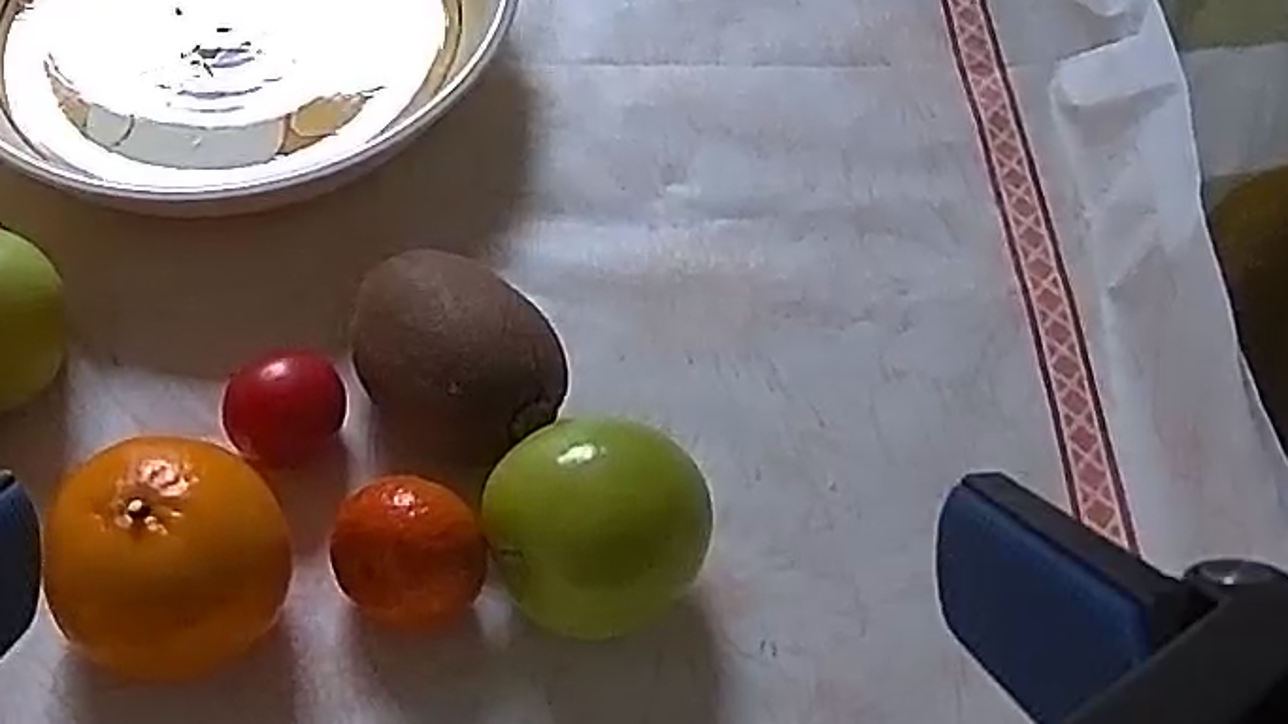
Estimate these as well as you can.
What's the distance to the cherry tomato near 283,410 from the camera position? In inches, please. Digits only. 14
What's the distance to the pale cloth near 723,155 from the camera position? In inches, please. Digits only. 18
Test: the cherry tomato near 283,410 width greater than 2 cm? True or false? true
